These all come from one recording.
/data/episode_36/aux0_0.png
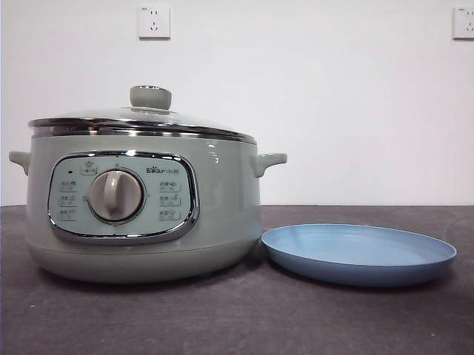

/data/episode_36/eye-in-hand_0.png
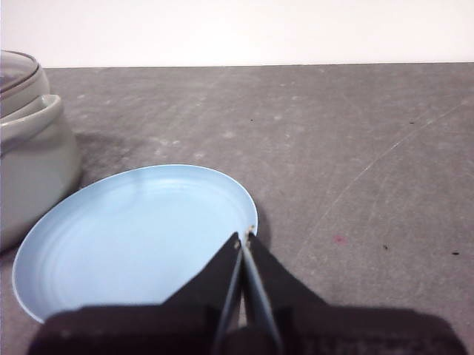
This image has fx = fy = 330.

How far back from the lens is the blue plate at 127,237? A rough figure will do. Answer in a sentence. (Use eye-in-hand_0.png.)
I'd estimate 31 cm.
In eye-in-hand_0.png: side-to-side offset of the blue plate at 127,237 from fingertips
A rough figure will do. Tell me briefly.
11 cm to the left, approximately.
